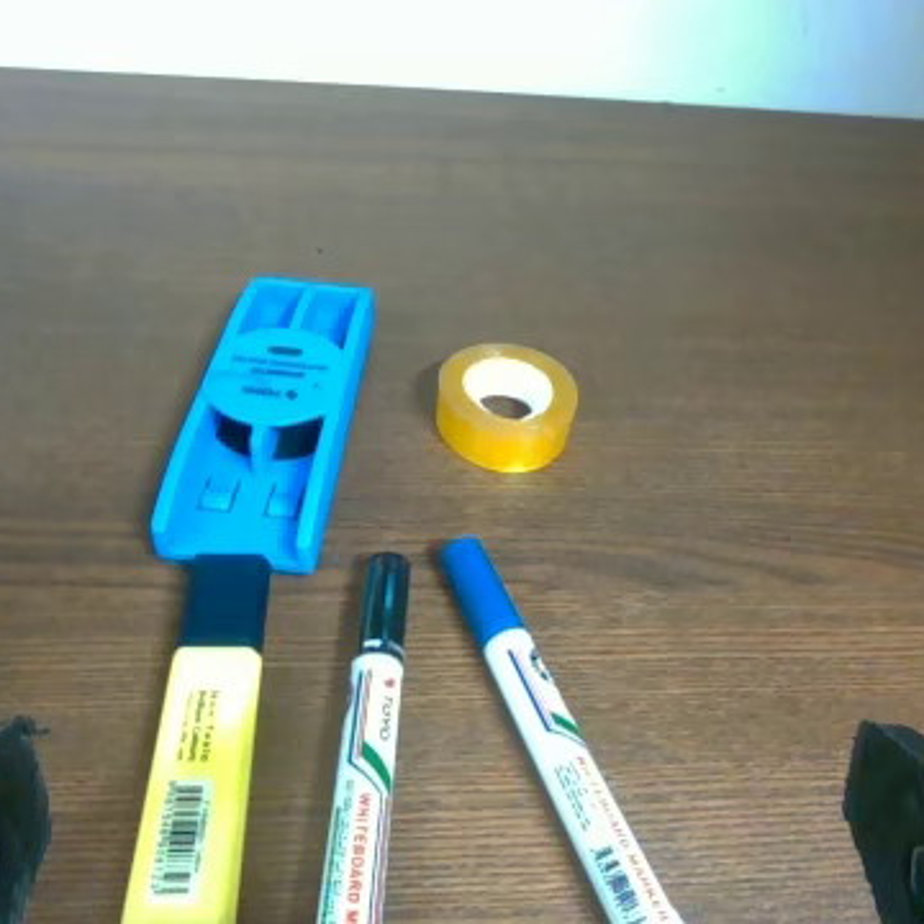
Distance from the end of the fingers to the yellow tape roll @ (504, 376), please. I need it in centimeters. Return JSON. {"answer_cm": 25.2}
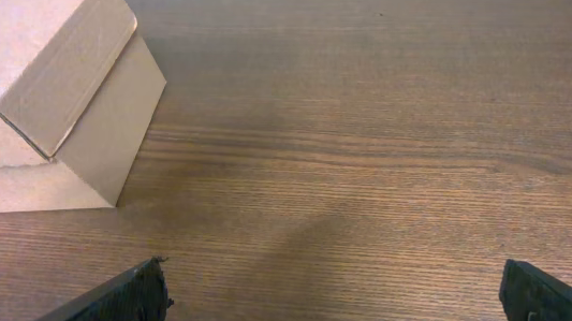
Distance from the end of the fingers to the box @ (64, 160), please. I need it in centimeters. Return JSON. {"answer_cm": 19.5}
